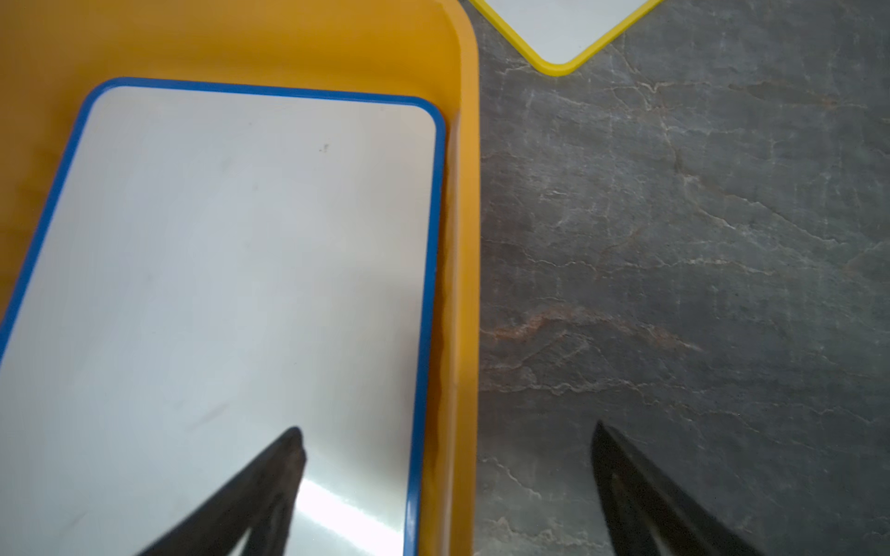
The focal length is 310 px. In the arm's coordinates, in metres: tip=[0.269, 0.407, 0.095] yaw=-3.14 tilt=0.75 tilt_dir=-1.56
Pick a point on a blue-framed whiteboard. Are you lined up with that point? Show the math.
Blue-framed whiteboard: pixel (216, 240)
Going straight down, the gripper lands at: (448, 414)
Error right in the image ≈ -0.131 m
Error up in the image ≈ 0.085 m
Image right, in the arm's axes = (cos(yaw), sin(yaw)) = (cos(-3.14), sin(-3.14)) = (-1.000, -0.002)
Image up, in the arm's axes = (-sin(yaw), cos(yaw)) = (0.002, -1.000)
Move = error right · image right + error up · image up = -0.131 · (-1.000, -0.002) + 0.085 · (0.002, -1.000) = (0.131, -0.085) m
Goal = tip + move = (0.269, 0.407) + (0.131, -0.085) = (0.400, 0.322) m
Distance to move = √(0.131² + (-0.085)²) = 0.156 m
Lined up (within 0.02 m)? 0.156 ≥ 0.02, so no
